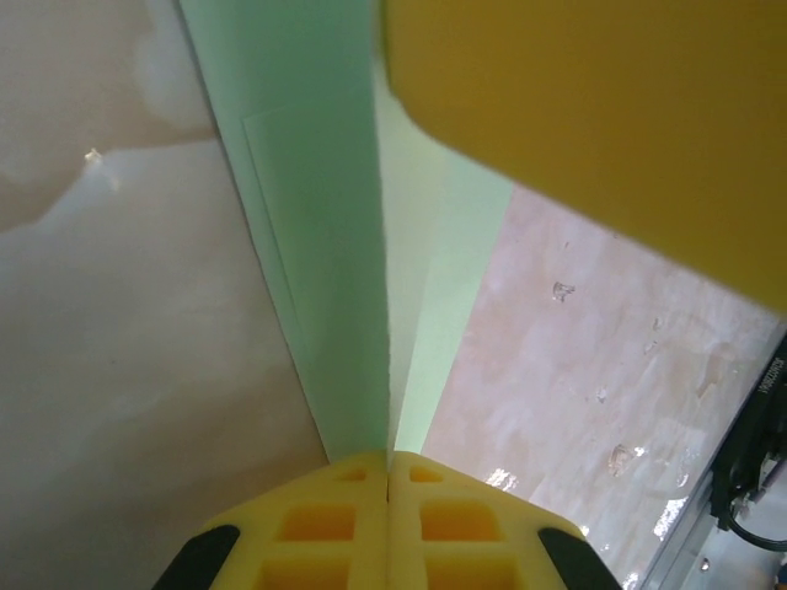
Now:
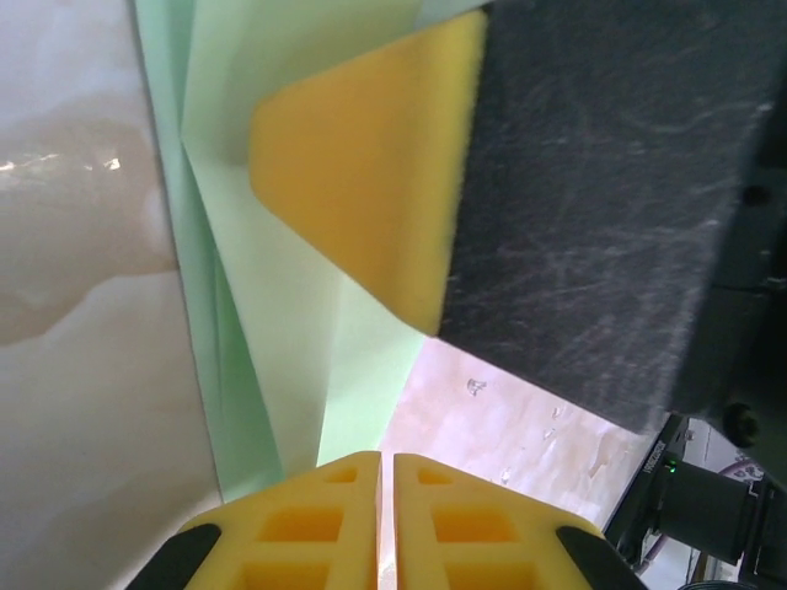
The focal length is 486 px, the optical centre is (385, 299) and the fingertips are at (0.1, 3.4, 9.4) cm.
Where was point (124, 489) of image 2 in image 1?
[169, 402]
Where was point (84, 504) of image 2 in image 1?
[124, 418]
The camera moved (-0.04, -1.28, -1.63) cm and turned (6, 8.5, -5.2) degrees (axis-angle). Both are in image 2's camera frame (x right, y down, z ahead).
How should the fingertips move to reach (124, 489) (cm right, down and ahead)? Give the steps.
Match in image 1: (169, 402)
Lens distortion: small
Without the rotation = (169, 402) rotated by (-6, -8.5, 5.2) degrees = (56, 442)
Shift in x = 56 - 124 = -68 px
Pixels from centre = 56 - 385 = -329 px
Depth = (focal length * move right - pixels from centre * move ahead) / shift = (486 * (-0.04) - (-329) * (-1.63)) / (-68) = (-19.44 - 536.27) / (-68) = -555.71 / (-68) = 8.2 cm
Right of the camera = (x - centre x) * depth / focal length = (124 - 385) * 8.2 / 486 = -4.4 cm
Down from the camera = (y - centre y) * depth / focal length = (489 - 299) * 8.2 / 486 = 3.2 cm
Offset = (right, down, depth) - fingertips = (-4.4, 3.2, 8.2) - (0.1, 3.4, 9.4) = (-4.5, -0.2, -1.2) cm
Would the fingertips close on that exact spot? maybe
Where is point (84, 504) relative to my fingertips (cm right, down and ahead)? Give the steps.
Match in image 1: (124, 418)
Lens distortion: small
Without the rotation = (124, 418) rotated by (-6, -8.5, 5.2) degrees = (-2, 458)
Shift in x = -2 - 84 = -86 px
Pixels from centre = -2 - 385 = -387 px
Depth = (focal length * move right - pixels from centre * move ahead) / shift = (486 * (-0.04) - (-387) * (-1.63)) / (-86) = (-19.44 - 630.81) / (-86) = -650.25 / (-86) = 7.6 cm
Right of the camera = (x - centre x) * depth / focal length = (84 - 385) * 7.6 / 486 = -4.7 cm
Down from the camera = (y - centre y) * depth / focal length = (504 - 299) * 7.6 / 486 = 3.2 cm
Offset = (right, down, depth) - fingertips = (-4.7, 3.2, 7.6) - (0.1, 3.4, 9.4) = (-4.8, -0.2, -1.8) cm
Would the fingertips close on that exact spot? maybe
